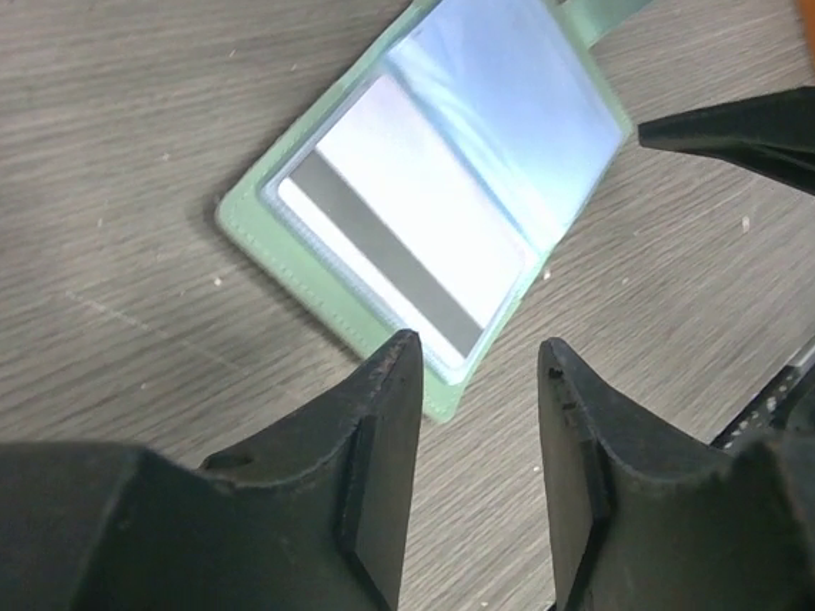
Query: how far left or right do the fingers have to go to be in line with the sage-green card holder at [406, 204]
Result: left: 24 millimetres
